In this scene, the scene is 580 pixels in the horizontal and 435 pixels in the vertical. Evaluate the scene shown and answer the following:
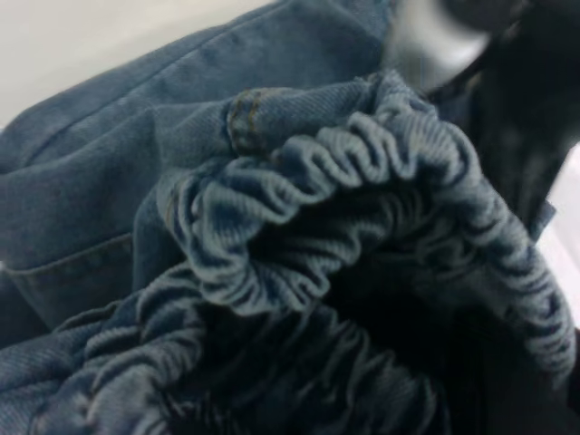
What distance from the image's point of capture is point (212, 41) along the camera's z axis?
0.286 m

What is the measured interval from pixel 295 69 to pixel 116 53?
9.2 centimetres

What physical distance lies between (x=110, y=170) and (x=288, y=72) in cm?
11.3

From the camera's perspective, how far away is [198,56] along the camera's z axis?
27.9cm

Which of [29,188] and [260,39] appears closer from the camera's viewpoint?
[29,188]

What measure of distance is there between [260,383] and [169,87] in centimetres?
17.7

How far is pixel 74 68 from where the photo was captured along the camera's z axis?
26.7 centimetres

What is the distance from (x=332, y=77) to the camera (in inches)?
12.16

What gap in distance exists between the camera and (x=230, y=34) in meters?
0.292

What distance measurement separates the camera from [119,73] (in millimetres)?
268

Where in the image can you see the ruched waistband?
(362,227)

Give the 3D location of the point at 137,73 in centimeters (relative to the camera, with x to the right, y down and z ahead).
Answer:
(-7.7, -7.3, 27.0)

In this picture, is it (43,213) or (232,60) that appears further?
(232,60)

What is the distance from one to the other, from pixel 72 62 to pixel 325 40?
13.4 centimetres

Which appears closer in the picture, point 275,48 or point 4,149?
point 4,149

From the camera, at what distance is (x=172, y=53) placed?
275 millimetres

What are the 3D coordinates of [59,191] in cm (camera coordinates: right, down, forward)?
(-10.0, -1.4, 23.6)

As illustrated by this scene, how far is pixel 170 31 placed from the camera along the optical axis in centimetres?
28.9
